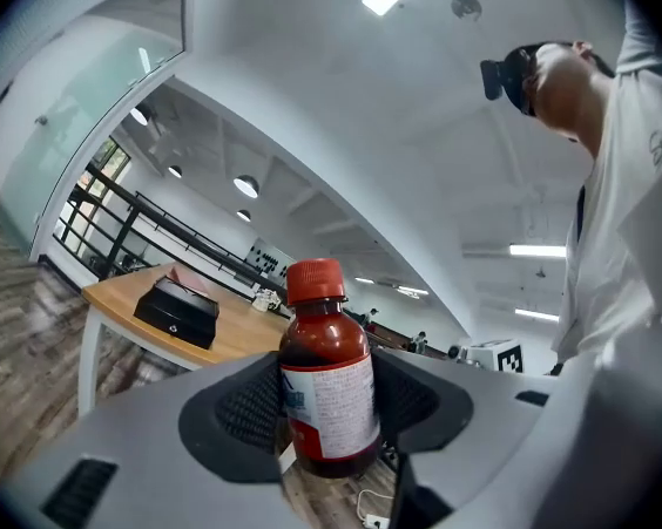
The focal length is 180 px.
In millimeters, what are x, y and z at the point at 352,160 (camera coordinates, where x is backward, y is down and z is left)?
(-1936, -1254, -271)

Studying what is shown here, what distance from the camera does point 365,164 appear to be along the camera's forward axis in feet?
6.689

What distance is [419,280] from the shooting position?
2770 mm

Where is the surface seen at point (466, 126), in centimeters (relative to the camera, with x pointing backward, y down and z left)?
(-163.4, -178.9, -179.8)

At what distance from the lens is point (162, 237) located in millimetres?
4948

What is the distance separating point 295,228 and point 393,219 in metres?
5.626

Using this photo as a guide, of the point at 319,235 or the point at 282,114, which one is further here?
the point at 319,235

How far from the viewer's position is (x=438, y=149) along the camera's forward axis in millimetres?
2114

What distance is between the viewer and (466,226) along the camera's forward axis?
295.7 cm

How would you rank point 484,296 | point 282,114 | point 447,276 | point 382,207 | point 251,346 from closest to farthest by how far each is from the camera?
point 251,346 < point 282,114 < point 382,207 < point 447,276 < point 484,296

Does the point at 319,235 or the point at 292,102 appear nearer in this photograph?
the point at 292,102

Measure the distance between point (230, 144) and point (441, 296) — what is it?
247.10 inches

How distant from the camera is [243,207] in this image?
20.852 feet

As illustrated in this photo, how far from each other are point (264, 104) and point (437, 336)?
22.399 ft

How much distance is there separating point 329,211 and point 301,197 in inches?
37.68

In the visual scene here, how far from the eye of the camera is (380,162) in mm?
2162

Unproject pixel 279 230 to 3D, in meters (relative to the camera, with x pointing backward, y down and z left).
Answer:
(-7.046, -1.407, 2.102)

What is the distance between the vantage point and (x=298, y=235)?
7.415m

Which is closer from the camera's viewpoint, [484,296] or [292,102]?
[292,102]

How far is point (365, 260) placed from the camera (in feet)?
22.661

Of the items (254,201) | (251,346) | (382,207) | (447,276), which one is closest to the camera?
(251,346)

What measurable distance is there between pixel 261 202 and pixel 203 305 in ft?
22.221

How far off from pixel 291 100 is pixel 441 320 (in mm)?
6651
